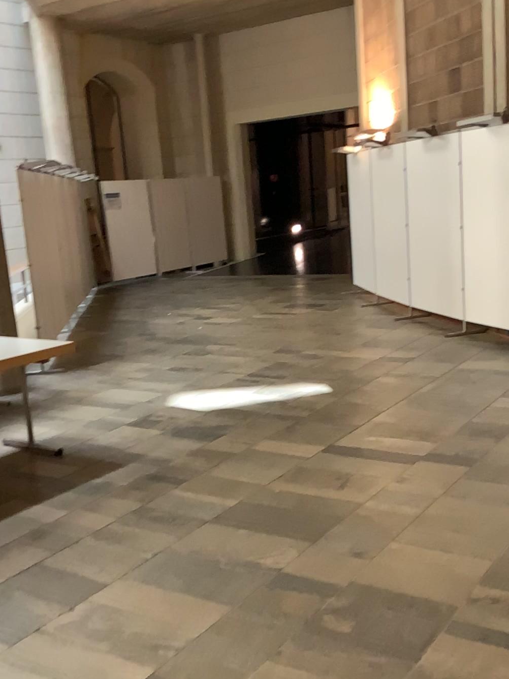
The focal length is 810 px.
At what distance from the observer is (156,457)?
4948mm

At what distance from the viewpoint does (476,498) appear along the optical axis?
394cm

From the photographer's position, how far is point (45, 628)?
3046 mm

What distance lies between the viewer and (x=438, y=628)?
284 cm

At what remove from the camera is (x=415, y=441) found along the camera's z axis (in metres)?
4.84

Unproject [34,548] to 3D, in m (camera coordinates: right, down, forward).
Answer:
(-1.03, 0.98, 3.77)

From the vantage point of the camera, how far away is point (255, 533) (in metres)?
3.76

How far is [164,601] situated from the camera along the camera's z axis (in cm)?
318

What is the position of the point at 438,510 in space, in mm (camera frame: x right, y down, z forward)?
(874, 814, 3843)

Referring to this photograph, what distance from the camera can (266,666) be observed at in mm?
2687

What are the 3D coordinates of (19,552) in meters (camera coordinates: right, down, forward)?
(-1.09, 0.99, 3.74)

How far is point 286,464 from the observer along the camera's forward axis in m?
4.66
